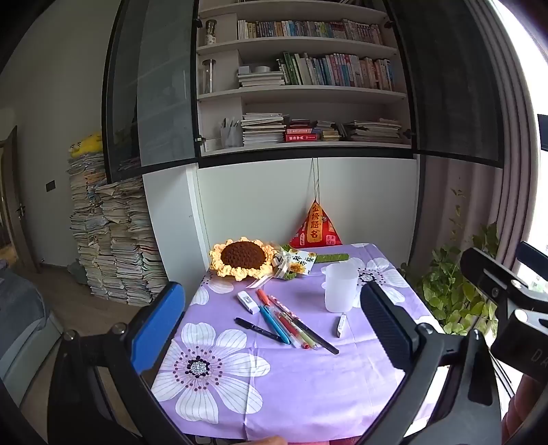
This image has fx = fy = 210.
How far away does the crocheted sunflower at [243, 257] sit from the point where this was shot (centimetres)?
57
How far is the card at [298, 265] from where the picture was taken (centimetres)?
58
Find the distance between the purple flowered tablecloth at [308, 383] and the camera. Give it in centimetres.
27
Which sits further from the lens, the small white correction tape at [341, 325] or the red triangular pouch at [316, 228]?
red triangular pouch
